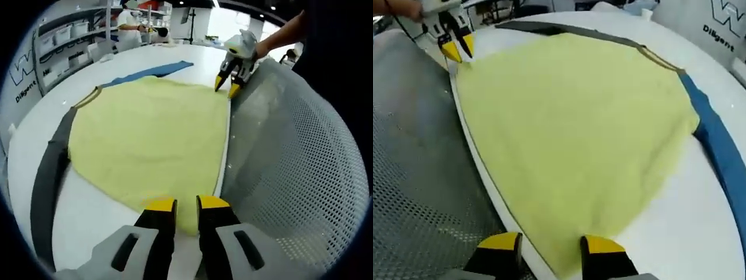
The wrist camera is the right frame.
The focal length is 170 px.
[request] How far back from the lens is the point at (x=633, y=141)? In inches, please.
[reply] ~6.7 in
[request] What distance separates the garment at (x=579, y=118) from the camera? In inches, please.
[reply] ~7.4 in
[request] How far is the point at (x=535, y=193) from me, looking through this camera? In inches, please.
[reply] ~5.3 in
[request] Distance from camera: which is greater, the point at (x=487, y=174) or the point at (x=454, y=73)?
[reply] The point at (x=454, y=73)
